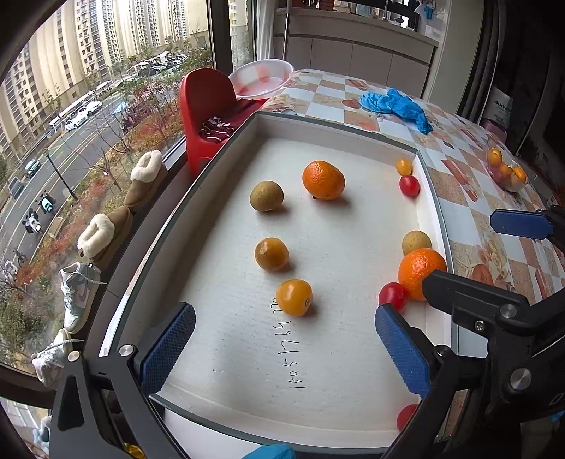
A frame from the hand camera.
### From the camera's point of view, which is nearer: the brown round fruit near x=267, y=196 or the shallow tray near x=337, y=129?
The brown round fruit

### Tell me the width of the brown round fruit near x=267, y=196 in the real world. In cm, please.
Approximately 2.7 centimetres

